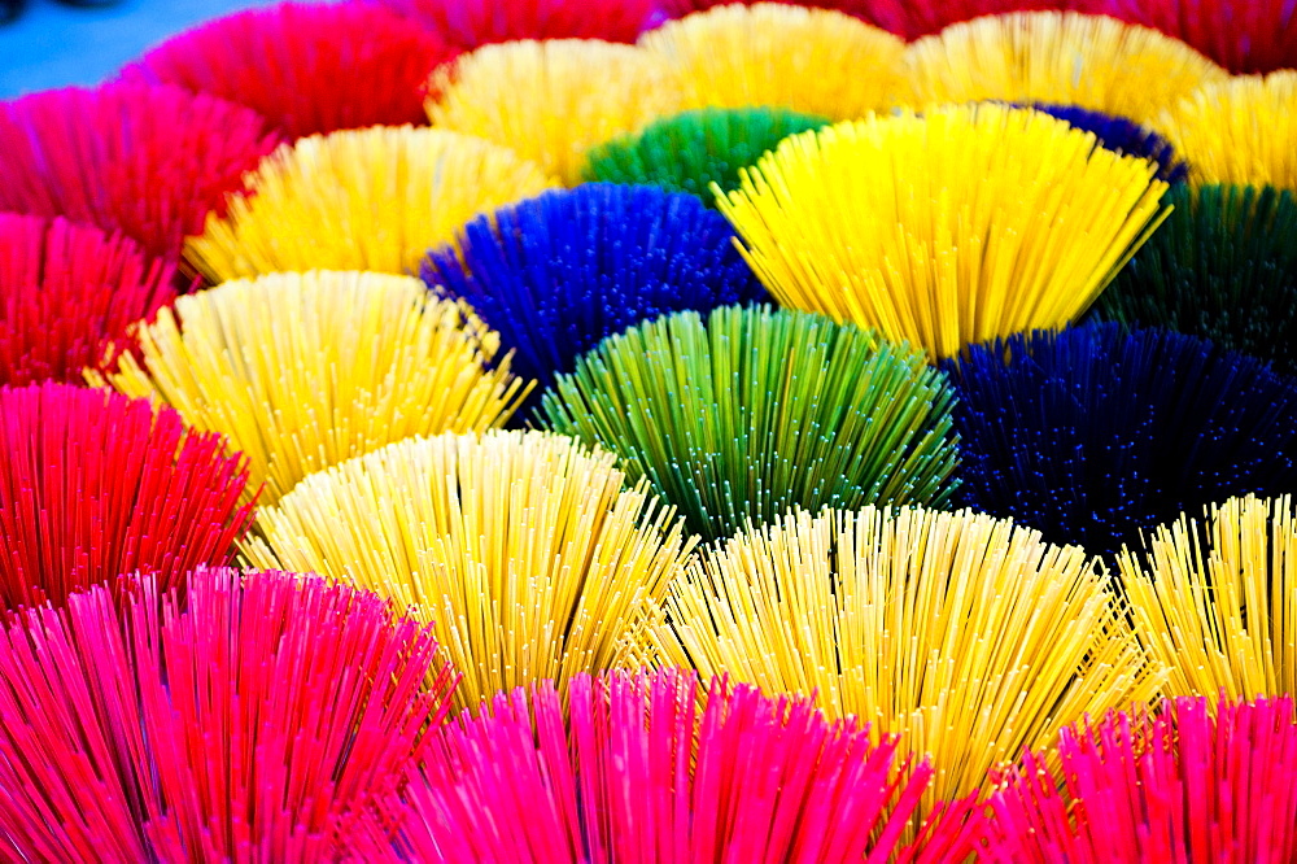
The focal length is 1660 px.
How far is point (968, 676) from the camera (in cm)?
90.9
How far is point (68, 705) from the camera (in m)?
0.876
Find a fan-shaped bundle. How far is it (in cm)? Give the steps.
Pixel: (662, 784)
Edges: (413, 779), (968, 804)
Apparent span = √((968 − 413)² + (804 − 779)²) = 556 px
Actual span ≈ 27.0 cm
Depth = focal length × actual span ÷ apparent span = 1660 × 27.0 ÷ 556 = 80.6 cm
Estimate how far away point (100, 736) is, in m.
0.862
